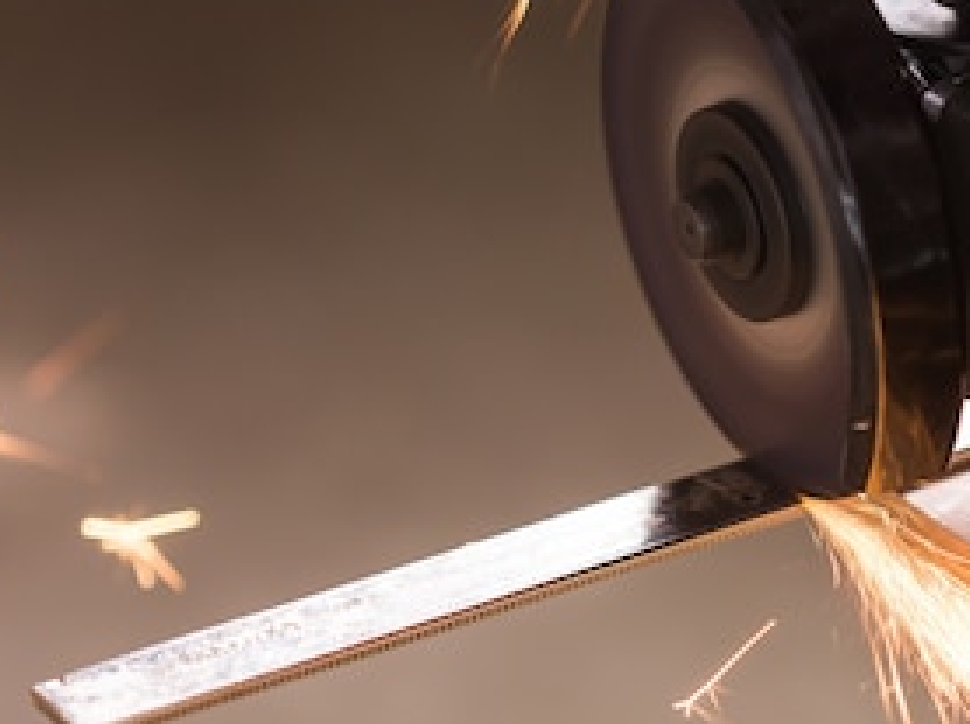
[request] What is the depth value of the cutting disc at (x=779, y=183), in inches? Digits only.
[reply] 31.8
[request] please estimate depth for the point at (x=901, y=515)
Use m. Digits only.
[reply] 0.852
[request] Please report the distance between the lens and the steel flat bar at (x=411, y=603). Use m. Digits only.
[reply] 0.818
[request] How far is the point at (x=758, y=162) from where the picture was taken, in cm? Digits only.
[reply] 81.0
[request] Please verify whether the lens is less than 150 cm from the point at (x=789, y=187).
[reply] Yep
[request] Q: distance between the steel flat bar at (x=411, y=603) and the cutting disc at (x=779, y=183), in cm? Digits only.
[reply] 11.2
